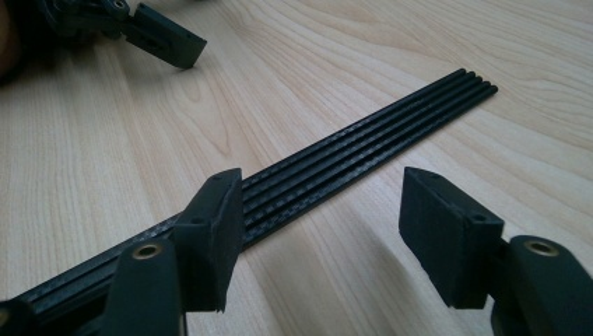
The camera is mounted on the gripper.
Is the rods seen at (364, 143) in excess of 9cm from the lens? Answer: Yep.
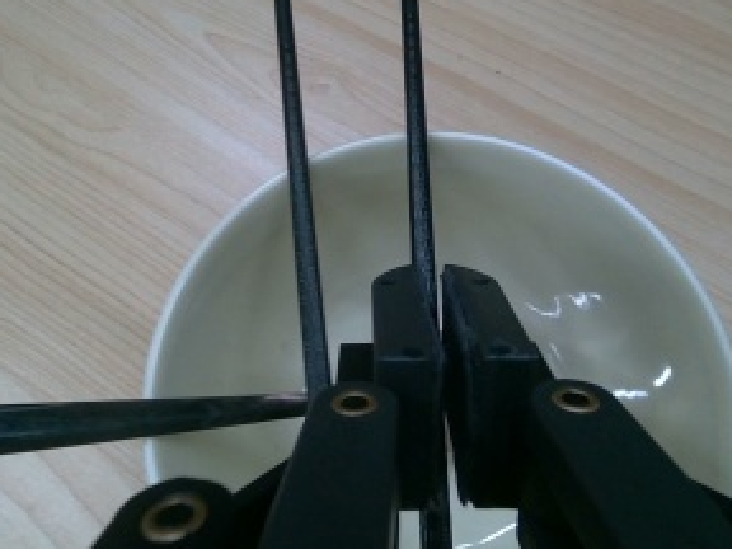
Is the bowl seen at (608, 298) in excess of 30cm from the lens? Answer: Nope.
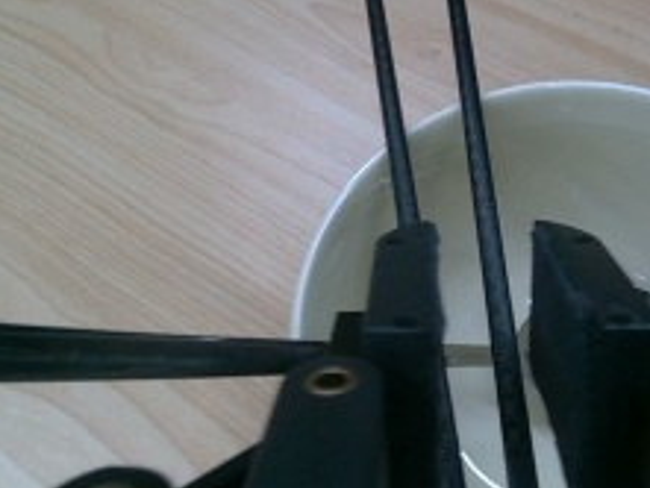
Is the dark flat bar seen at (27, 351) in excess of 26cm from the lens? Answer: Nope.
